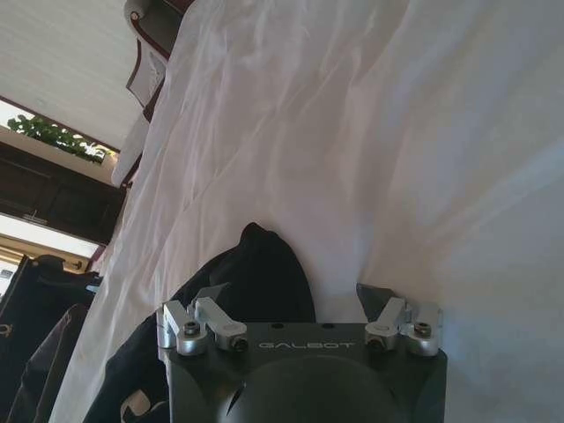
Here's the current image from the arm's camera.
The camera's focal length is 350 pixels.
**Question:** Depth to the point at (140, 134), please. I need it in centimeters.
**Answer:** 317.7 centimeters or so.

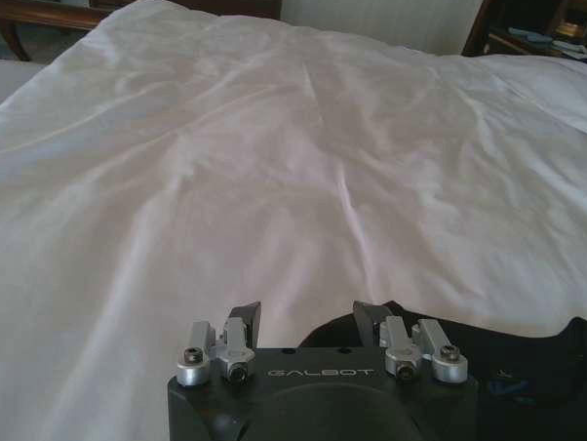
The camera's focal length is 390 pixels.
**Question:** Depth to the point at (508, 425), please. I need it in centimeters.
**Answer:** 25.6 centimeters or so.

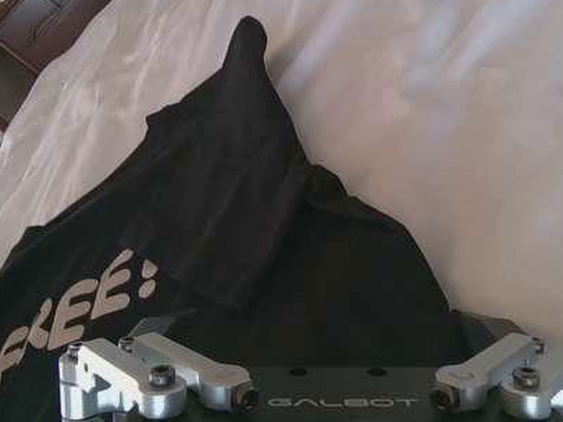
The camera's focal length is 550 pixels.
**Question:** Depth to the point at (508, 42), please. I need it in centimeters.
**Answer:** 25.6 centimeters or so.

